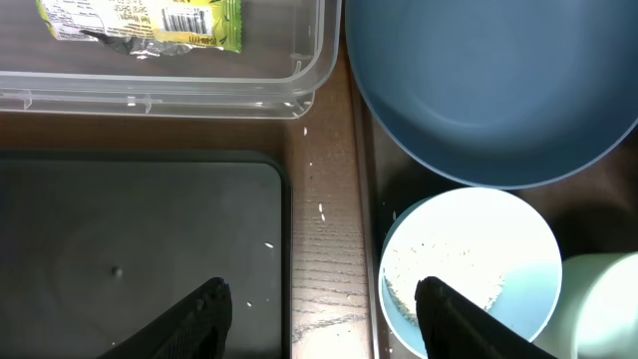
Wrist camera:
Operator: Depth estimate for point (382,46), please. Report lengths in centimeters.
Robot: 23.0 centimeters
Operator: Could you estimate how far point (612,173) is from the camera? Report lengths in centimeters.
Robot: 25.4 centimeters
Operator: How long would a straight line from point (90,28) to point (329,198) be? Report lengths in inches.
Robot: 7.7 inches
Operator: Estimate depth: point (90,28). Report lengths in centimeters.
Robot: 20.5 centimeters
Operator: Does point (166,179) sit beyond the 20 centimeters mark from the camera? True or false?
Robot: True
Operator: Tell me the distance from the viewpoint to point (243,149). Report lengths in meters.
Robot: 0.242 meters
